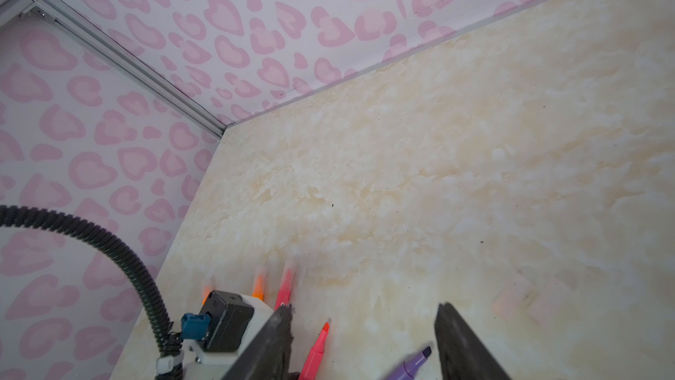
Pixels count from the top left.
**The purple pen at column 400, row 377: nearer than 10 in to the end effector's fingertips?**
Yep.

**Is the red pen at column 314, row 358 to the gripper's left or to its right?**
Left.

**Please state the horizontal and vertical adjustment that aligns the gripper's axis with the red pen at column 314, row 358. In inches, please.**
Left by 1.9 in, down by 7.8 in.

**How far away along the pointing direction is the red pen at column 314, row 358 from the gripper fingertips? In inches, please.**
3.9 in.

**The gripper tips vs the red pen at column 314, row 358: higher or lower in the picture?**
Higher.

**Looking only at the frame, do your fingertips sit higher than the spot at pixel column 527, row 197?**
Nope.

